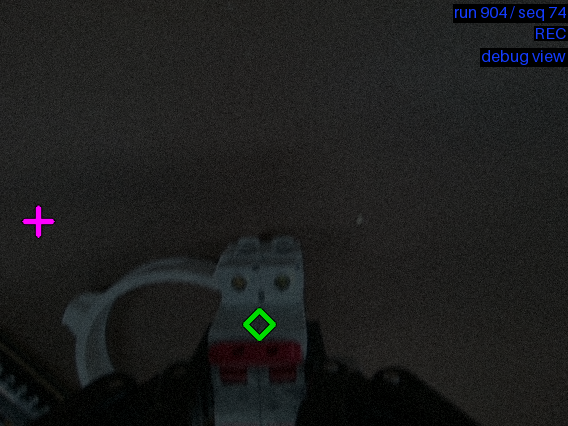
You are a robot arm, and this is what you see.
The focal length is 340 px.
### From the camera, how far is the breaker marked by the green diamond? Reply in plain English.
The photo places the breaker marked by the green diamond at a depth of 13.4 centimeters.

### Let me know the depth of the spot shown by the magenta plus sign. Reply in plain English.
Along the camera's viewing axis, the spot shown by the magenta plus sign is 20.0 centimeters out.

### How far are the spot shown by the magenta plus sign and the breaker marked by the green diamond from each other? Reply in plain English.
Measured in 3D, the distance from the spot shown by the magenta plus sign to the breaker marked by the green diamond is 15.5 centimeters.

